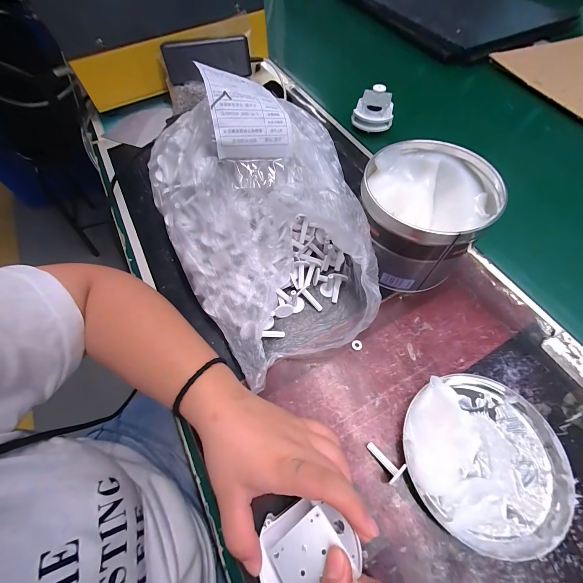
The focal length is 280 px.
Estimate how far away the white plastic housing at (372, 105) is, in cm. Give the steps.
Opposite edges: (376, 83), (376, 133)
True span ≈ 8.2 cm
Span in pixels = 133 - 83 = 50 px
Depth = focal length · true span / span in pixels = 280 · 8.2 / 50 = 45.9 cm
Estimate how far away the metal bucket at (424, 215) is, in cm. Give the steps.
Opposite edges: (427, 139), (427, 290)
True span ≈ 16.6 cm
Span in pixels = 290 - 139 = 151 px
Depth = focal length · true span / span in pixels = 280 · 16.6 / 151 = 30.8 cm
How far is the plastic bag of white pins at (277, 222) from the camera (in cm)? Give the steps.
Opposite edges: (208, 91), (325, 350)
True span ≈ 29.0 cm
Span in pixels = √((325 - 208)² + (350 - 91)²) = 284 px
Depth = focal length · true span / span in pixels = 280 · 29.0 / 284 = 28.6 cm
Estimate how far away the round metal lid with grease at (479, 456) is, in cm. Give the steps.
Opposite edges: (487, 378), (487, 557)
True span ≈ 14.9 cm
Span in pixels = 557 - 378 = 179 px
Depth = focal length · true span / span in pixels = 280 · 14.9 / 179 = 23.3 cm
